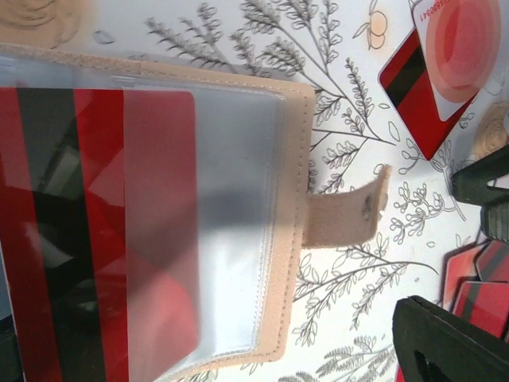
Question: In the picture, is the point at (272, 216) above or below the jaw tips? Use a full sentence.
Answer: In the picture, the point at (272, 216) is above the jaw tips.

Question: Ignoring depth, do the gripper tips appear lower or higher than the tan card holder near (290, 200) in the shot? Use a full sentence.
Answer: In the shot, the gripper tips appear lower than the tan card holder near (290, 200).

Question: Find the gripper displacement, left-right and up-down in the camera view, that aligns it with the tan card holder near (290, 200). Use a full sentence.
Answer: To line the gripper up with the tan card holder near (290, 200), it should move 20 mm right and 17 mm up.

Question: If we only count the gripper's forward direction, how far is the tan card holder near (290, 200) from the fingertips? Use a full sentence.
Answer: Counting only the direction the gripper points, the tan card holder near (290, 200) is ahead of the jaw tips by 37 mm.

